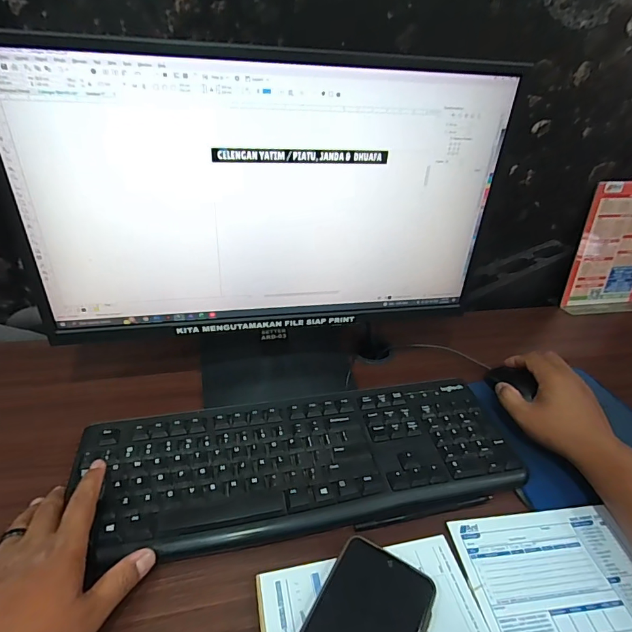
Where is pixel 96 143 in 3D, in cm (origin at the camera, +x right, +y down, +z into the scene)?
(-19.5, -15.3, 37.4)

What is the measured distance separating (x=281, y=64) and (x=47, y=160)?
223 millimetres

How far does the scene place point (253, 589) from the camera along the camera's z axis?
1.097ft

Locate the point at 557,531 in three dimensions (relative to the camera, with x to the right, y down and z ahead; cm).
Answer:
(22.4, 20.0, 39.0)

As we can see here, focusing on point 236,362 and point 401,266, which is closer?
point 401,266

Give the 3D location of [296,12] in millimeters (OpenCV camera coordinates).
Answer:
(-22, -330, 458)

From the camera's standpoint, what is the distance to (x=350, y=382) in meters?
0.524

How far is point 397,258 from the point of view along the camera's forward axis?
0.506 m

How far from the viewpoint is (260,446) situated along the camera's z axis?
43.0cm

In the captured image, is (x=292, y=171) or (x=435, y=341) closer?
(x=292, y=171)

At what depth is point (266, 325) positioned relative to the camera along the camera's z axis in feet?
1.670

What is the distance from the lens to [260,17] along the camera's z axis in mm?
454

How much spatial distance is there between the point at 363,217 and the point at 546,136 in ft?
1.072

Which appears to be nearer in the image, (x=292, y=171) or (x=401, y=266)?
(x=292, y=171)

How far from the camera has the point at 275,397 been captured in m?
0.492

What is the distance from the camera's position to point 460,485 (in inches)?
16.19

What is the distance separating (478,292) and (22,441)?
680 millimetres

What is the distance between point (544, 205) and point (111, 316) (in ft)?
2.081

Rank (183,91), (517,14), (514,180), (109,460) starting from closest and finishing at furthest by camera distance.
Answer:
1. (183,91)
2. (109,460)
3. (517,14)
4. (514,180)

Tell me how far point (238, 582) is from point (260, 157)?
0.375 meters

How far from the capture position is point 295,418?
0.463 m

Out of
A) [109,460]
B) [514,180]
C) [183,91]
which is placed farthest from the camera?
[514,180]

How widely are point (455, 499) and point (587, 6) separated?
58.9 cm
